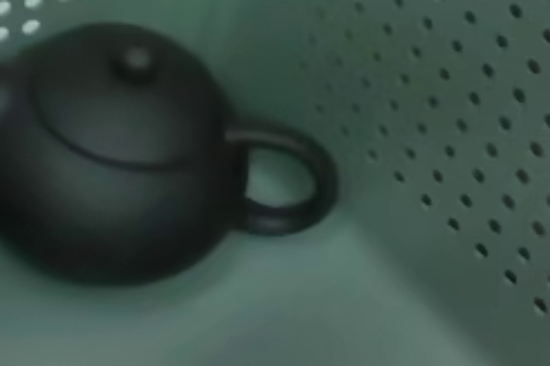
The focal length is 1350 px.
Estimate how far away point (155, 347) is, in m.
0.368
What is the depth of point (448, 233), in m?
0.377
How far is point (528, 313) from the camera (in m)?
0.362
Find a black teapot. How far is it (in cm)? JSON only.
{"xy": [108, 146], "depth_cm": 35.8}
